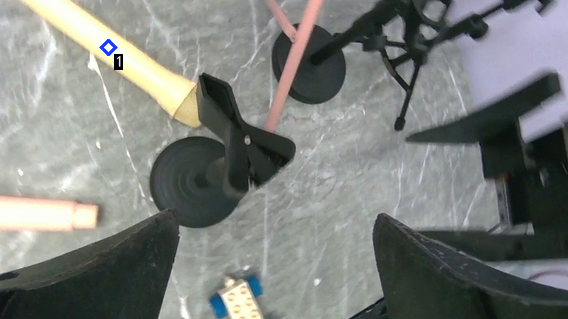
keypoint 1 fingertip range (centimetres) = 31.2
